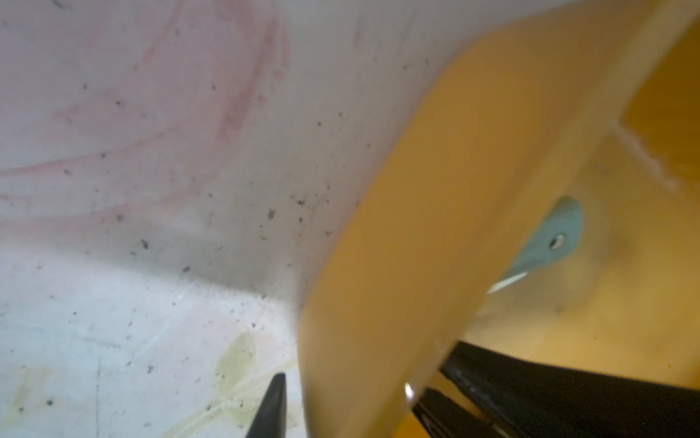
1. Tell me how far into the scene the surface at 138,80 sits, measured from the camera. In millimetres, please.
It's 81 millimetres away.
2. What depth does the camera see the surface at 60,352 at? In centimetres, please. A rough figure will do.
The surface at 60,352 sits about 10 centimetres away.
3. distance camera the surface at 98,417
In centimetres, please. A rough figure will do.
Looks like 11 centimetres.
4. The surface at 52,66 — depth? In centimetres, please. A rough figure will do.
Somewhere near 7 centimetres.
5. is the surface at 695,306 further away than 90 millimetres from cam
Yes.
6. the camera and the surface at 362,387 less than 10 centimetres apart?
Yes.
